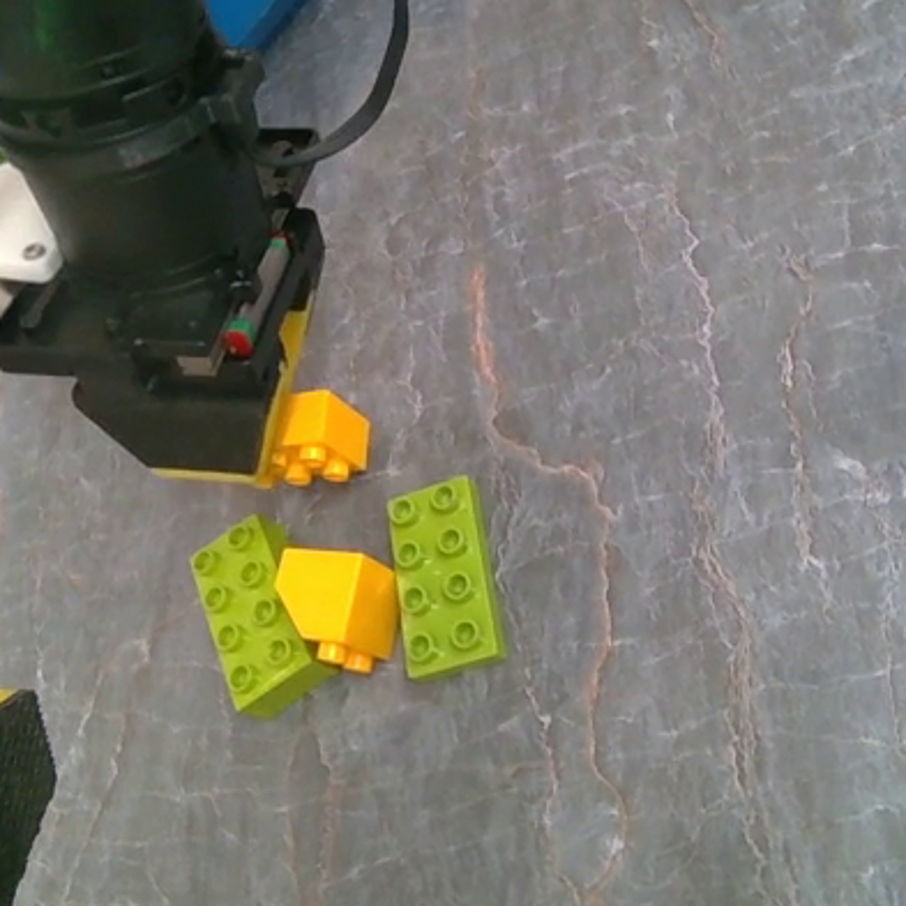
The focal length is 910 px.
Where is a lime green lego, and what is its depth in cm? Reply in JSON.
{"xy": [436, 533], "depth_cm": 30.9}
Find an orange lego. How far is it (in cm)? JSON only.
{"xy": [340, 602], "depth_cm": 28.6}
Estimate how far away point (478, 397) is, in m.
0.338
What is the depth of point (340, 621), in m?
0.283
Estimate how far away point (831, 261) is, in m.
0.304
